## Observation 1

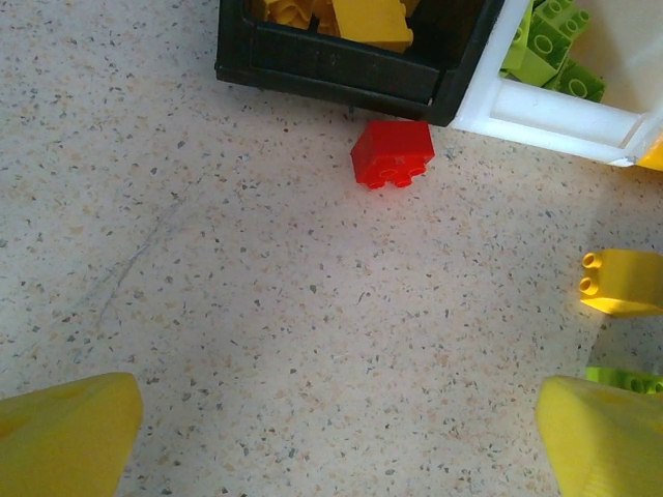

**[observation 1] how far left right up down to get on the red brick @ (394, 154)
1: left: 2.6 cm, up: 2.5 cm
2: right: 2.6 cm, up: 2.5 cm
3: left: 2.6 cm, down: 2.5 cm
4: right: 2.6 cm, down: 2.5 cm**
2

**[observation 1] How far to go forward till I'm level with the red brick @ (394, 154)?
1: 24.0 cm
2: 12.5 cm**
2

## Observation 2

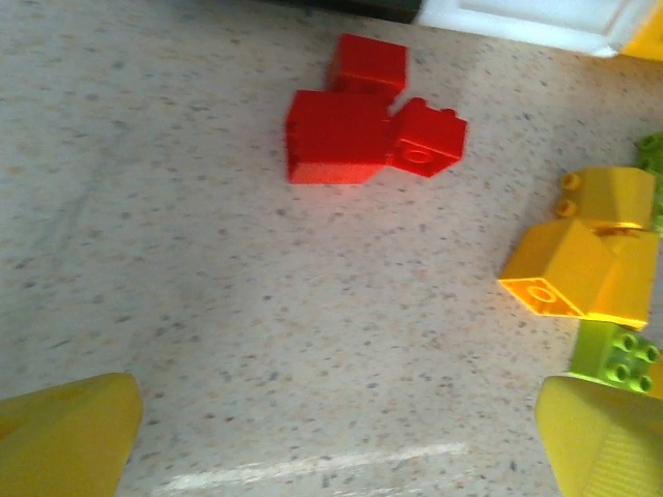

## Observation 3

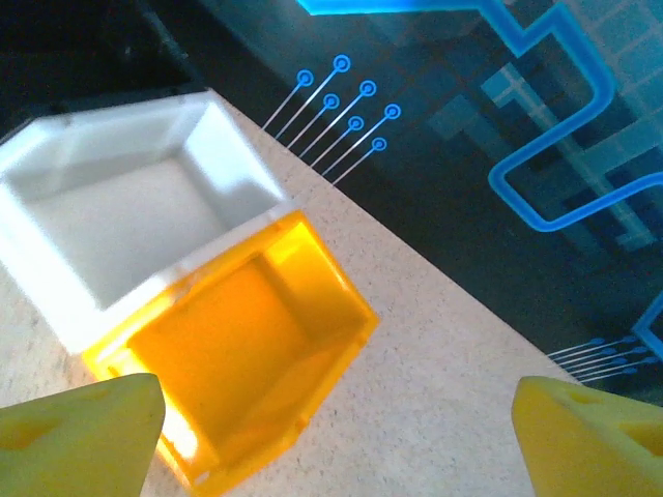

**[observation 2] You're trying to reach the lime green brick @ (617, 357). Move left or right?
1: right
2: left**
1

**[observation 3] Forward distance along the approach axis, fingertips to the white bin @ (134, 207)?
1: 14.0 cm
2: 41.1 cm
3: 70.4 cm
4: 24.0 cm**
4

